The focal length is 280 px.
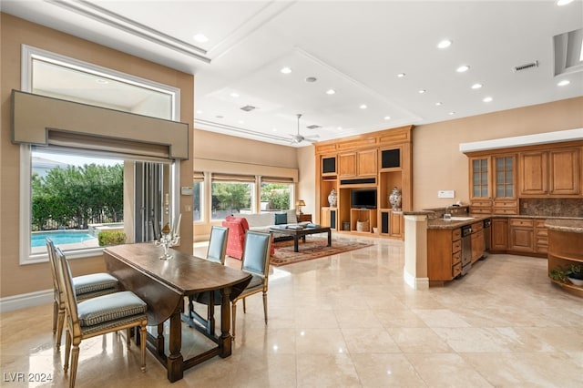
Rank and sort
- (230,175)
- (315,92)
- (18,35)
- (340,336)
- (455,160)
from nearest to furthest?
1. (340,336)
2. (18,35)
3. (315,92)
4. (455,160)
5. (230,175)

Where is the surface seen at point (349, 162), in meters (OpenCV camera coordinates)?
(1.92, -1.04, 9.38)

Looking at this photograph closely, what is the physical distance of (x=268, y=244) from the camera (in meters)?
3.00

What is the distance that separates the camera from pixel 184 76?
4539mm

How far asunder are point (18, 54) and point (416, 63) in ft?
17.0

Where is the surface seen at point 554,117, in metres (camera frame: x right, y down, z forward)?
(5.50, -1.59, 5.90)

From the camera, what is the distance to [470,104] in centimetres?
619

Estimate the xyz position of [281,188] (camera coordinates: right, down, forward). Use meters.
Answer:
(-0.36, -0.19, 10.69)

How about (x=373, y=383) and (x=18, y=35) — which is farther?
(x=18, y=35)

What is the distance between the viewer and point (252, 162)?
955 cm

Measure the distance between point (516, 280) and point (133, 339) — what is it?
5128mm

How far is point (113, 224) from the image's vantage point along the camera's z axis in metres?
4.23

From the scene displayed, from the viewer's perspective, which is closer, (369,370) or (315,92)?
(369,370)

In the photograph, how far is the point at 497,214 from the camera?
6.21 m

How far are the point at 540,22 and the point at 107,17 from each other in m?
5.06

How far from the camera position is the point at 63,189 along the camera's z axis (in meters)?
3.79

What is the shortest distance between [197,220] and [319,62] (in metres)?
5.78

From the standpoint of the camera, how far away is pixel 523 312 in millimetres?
3100

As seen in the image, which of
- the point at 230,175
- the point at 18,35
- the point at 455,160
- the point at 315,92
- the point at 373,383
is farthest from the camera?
the point at 230,175

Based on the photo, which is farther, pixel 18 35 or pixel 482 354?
pixel 18 35

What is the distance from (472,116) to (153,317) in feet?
25.8

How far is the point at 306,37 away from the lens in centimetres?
366

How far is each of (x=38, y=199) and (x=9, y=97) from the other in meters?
1.19
